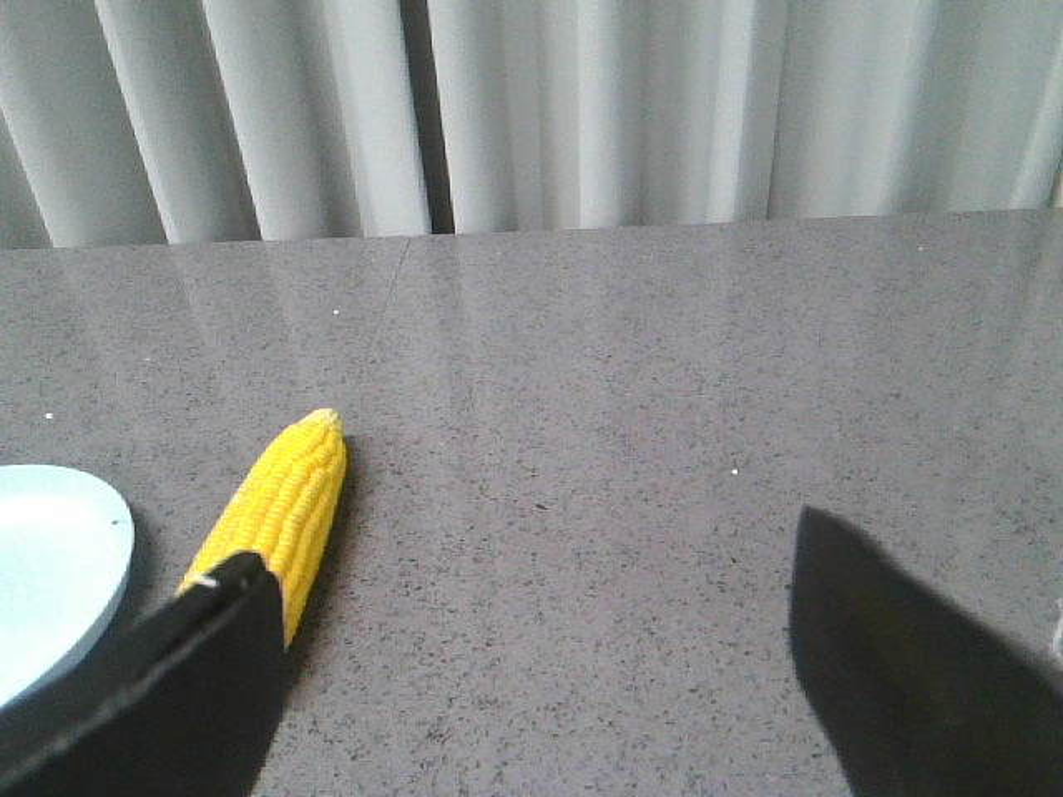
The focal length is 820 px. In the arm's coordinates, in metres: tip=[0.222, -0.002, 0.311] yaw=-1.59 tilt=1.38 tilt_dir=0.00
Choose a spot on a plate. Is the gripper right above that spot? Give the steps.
Plate: at (63, 518)
Where the gripper would land: below the image
Offset right in the image ≈ -0.264 m
Offset up in the image ≈ 0.245 m
Image right, in the arm's axes = (cos(yaw), sin(yaw)) = (cos(-1.59), sin(-1.59)) = (-0.019, -1.000)
Image up, in the arm's axes = (-sin(yaw), cos(yaw)) = (1.000, -0.019)
Move = offset right × image right + offset up × image up = -0.264 × (-0.019, -1.000) + 0.245 × (1.000, -0.019) = (0.250, 0.259) m
Goal = tip + move = (0.222, -0.002) + (0.250, 0.259) = (0.472, 0.257) m
Length of the move = √(0.250² + 0.259²) = 0.360 m
Lined up (within 0.02 m)? 0.360 ≥ 0.02, so no
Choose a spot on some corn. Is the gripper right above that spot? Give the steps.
Corn: at (278, 515)
Where the gripper would land: below the image
Offset right in the image ≈ -0.131 m
Offset up in the image ≈ 0.199 m
Image right, in the arm's axes = (cos(yaw), sin(yaw)) = (cos(-1.59), sin(-1.59)) = (-0.019, -1.000)
Image up, in the arm's axes = (-sin(yaw), cos(yaw)) = (1.000, -0.019)
Move = offset right × image right + offset up × image up = -0.131 × (-0.019, -1.000) + 0.199 × (1.000, -0.019) = (0.201, 0.127) m
Goal = tip + move = (0.222, -0.002) + (0.201, 0.127) = (0.423, 0.125) m
Length of the move = √(0.201² + 0.127²) = 0.238 m
Lined up (within 0.02 m)? 0.238 ≥ 0.02, so no
